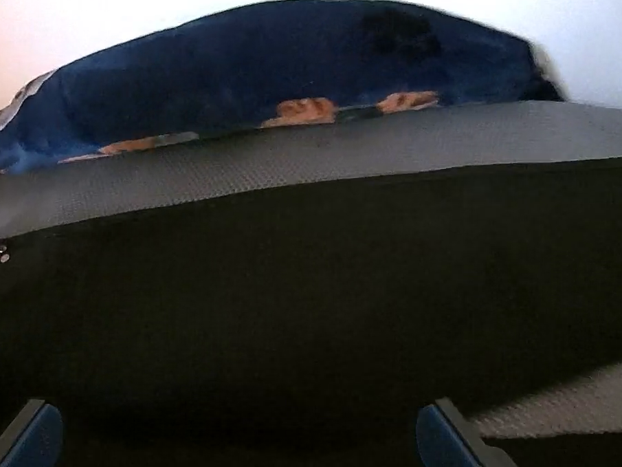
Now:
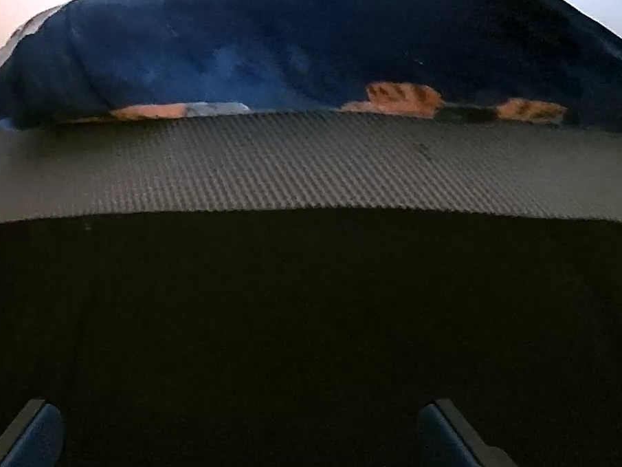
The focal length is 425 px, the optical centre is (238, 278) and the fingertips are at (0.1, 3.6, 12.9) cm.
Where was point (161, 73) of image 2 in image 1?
[133, 117]
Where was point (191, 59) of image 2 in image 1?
[153, 104]
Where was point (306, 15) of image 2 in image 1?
[230, 61]
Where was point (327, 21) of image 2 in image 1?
[245, 63]
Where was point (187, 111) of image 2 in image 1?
[154, 143]
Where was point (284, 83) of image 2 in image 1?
[220, 113]
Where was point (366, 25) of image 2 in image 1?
[271, 62]
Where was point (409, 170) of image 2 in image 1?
[311, 160]
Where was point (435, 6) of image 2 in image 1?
[323, 38]
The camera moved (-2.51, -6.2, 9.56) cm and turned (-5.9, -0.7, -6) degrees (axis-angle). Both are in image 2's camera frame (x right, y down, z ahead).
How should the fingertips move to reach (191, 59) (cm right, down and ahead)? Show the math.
Same point in image 1: (153, 104)
Lens distortion: too large to triangulate
Estimated depth ≈ 26.1 cm
Right of the camera ≈ -3.2 cm
Down from the camera ≈ -14.9 cm
Offset = (right, down, depth) - fingertips = (-3.2, -14.9, 26.1) - (0.1, 3.6, 12.9) = (-3.3, -18.5, 13.2) cm
If I closed now, would that point be between the fingertips? no
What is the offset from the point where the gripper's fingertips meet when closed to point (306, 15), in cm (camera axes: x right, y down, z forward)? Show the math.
Same point in image 1: (230, 61)
Lens distortion: too large to triangulate
Estimated depth ≈ 23.0 cm
Right of the camera ≈ 4.4 cm
Down from the camera ≈ -16.7 cm
Offset = (right, down, depth) - fingertips = (4.4, -16.7, 23.0) - (0.1, 3.6, 12.9) = (4.3, -20.3, 10.1) cm
If I closed now, would that point be between the fingertips? no
